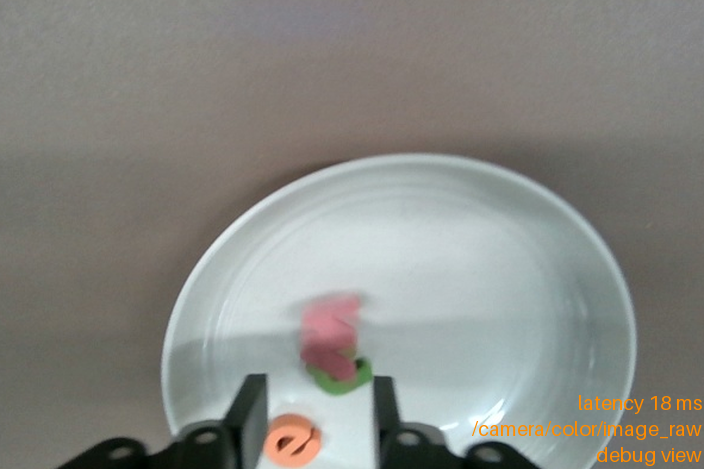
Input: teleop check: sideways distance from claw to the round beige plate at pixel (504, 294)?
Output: right 0.078 m
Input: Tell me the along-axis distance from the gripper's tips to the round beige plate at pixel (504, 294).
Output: 0.042 m
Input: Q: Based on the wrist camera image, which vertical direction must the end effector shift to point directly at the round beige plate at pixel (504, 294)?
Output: up
